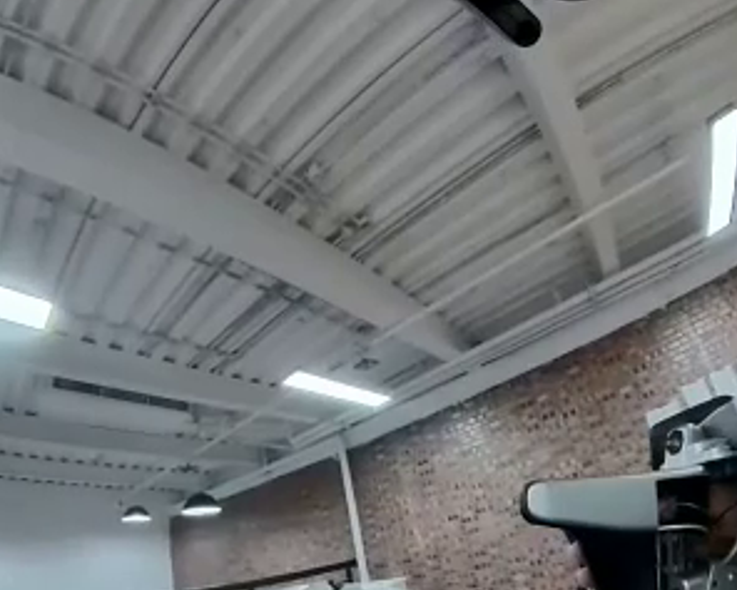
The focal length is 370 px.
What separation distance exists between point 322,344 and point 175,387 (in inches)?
58.06

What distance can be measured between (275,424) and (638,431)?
4.125m

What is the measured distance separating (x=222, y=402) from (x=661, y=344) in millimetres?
4288

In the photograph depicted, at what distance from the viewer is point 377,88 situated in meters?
1.869

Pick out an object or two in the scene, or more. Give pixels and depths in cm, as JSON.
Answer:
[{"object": "brick wall", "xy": [544, 446], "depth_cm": 330.7}]

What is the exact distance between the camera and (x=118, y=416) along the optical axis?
3116 mm

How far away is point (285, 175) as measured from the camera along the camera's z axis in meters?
2.122

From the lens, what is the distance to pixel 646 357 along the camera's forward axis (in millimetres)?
3080

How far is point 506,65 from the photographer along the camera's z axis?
1882mm

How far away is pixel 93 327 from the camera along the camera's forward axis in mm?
2627

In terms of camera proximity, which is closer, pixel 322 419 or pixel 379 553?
pixel 379 553

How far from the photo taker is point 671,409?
109.27 inches

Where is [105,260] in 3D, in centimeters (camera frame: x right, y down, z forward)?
(-169.8, -30.6, 219.0)

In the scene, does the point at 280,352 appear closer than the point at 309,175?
No

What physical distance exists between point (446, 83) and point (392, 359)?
2840 mm

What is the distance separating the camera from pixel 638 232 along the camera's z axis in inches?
119.55

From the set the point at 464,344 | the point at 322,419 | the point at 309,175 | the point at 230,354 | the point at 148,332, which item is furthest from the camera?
the point at 322,419

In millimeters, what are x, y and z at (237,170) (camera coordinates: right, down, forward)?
(-703, -709, 2040)
